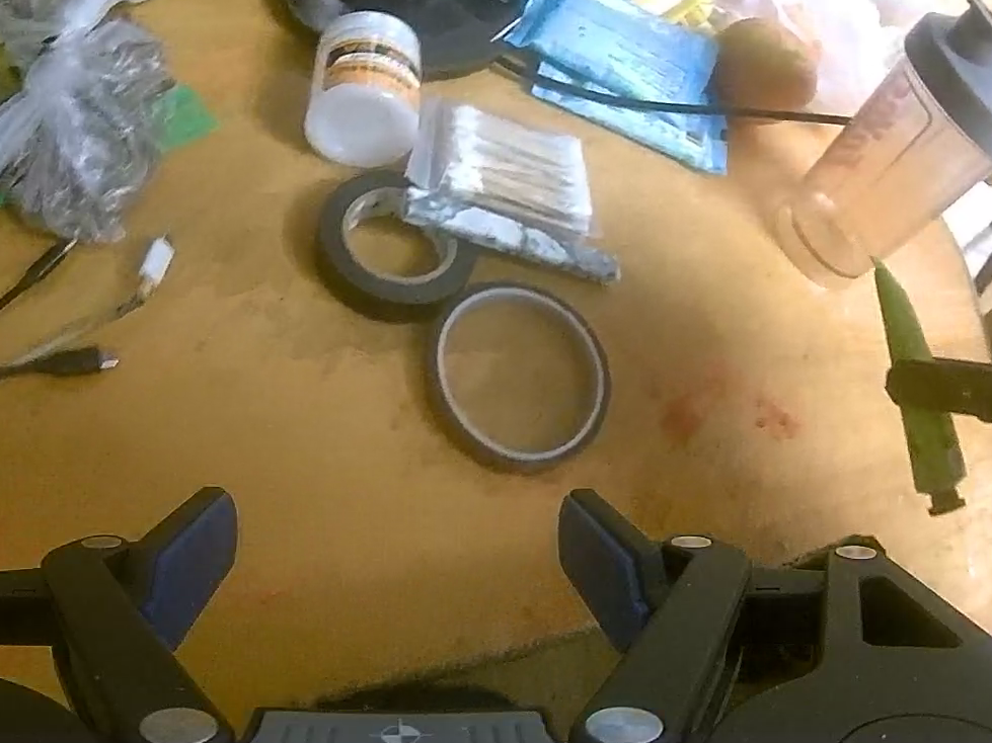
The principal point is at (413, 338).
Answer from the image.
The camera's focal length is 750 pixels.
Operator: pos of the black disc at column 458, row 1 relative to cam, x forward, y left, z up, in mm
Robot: (403, -32, 189)
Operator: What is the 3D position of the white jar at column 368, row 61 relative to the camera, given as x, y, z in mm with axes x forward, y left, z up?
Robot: (311, 15, 116)
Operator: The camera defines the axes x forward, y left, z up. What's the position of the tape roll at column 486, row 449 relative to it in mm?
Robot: (284, -32, -46)
